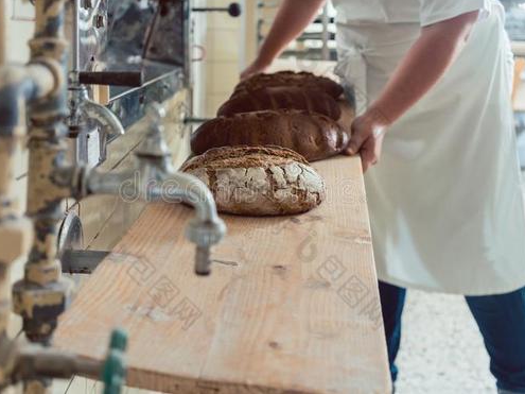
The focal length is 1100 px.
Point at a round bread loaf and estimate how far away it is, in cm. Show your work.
Pixel: (258, 180)
Edge pixels: (181, 167), (324, 191)
Span in the image = sqrt((324 - 181)^2 + (191 - 167)^2) = 145 px
True span ≈ 25.7 cm
Distance = focal length * true span / span in the image = 1100 * 25.7 / 145 = 195.0 cm
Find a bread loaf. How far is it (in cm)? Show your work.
Pixel: (274, 133)
Edge pixels: (196, 131), (347, 135)
Span in the image = sqrt((347 - 196)^2 + (135 - 131)^2) = 151 px
True span ≈ 31.4 cm
Distance = focal length * true span / span in the image = 1100 * 31.4 / 151 = 228.7 cm
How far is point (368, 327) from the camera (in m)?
1.570
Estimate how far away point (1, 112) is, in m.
1.320
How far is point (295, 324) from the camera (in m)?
1.575
